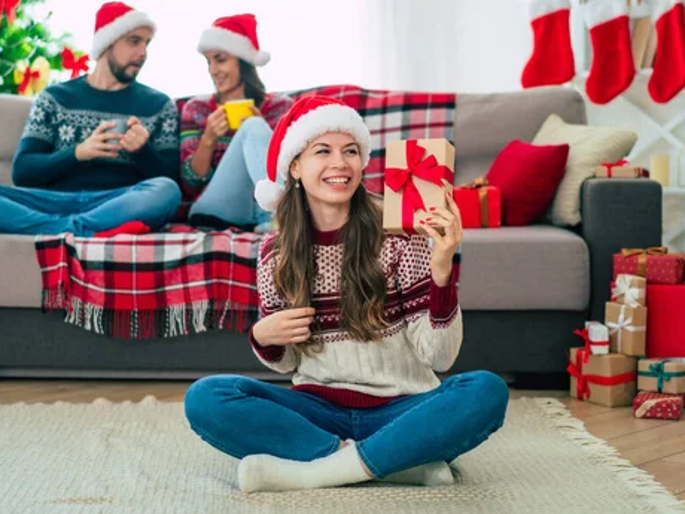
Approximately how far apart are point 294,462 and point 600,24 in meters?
2.58

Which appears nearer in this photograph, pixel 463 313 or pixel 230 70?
pixel 463 313

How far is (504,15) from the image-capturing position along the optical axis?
4.68m

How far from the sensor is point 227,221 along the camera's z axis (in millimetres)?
2936

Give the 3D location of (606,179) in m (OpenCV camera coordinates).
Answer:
(0.69, -0.20, 2.60)

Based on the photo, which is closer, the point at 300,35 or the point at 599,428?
the point at 599,428

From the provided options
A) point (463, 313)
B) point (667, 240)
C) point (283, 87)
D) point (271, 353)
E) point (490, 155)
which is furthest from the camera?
point (283, 87)

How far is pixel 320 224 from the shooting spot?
5.68 feet

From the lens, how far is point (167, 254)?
260cm

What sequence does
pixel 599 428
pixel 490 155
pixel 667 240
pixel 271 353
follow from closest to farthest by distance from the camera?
pixel 271 353
pixel 599 428
pixel 490 155
pixel 667 240

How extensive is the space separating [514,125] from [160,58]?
2183mm

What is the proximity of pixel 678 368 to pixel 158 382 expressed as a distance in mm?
1336

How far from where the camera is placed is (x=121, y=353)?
2.62 meters

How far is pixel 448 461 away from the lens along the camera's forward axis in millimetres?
1655

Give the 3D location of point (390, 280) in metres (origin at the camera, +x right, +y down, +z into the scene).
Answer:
(0.08, 0.04, 1.68)

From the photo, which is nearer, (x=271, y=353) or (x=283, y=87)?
(x=271, y=353)

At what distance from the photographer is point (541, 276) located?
252 cm

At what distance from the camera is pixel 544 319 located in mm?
2555

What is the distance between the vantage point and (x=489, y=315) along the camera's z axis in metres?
2.56

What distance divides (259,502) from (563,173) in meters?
1.58

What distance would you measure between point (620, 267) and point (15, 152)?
1934 millimetres

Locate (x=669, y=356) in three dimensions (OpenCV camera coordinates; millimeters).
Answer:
(790, 241, 2417)

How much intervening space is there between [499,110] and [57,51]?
6.79 feet
